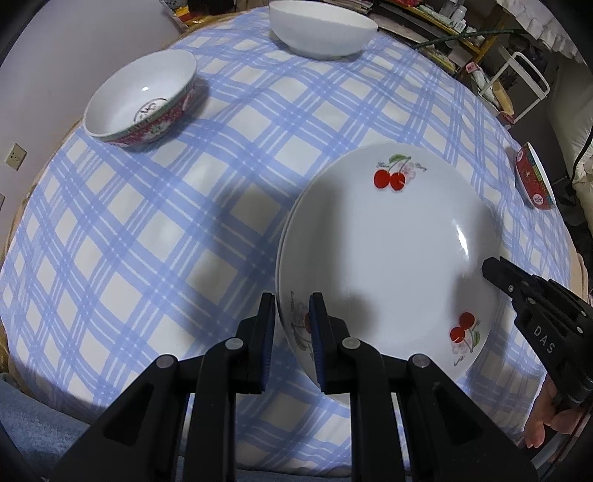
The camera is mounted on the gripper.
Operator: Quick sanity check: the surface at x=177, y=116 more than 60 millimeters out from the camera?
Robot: yep
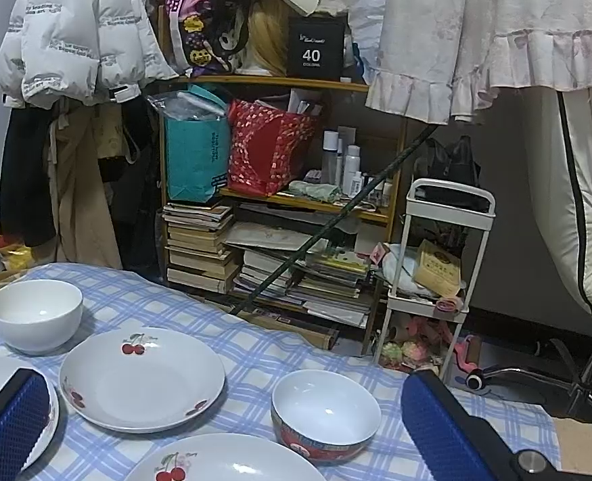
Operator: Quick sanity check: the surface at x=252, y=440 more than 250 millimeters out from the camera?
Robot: yep
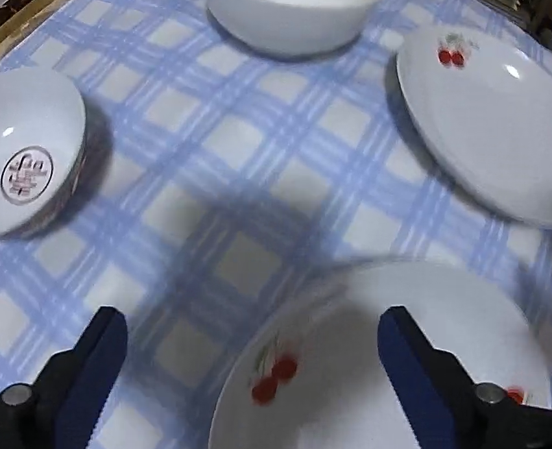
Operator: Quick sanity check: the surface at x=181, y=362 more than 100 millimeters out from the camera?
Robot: yep
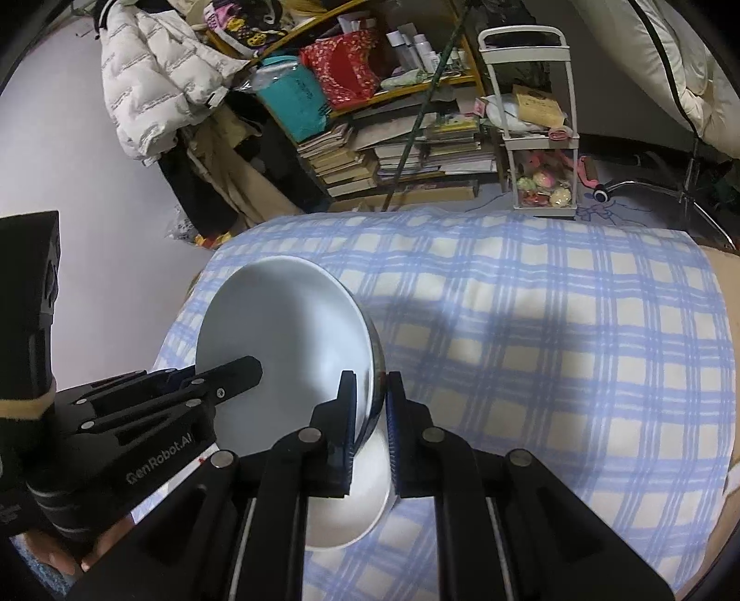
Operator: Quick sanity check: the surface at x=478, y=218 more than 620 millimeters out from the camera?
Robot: nope
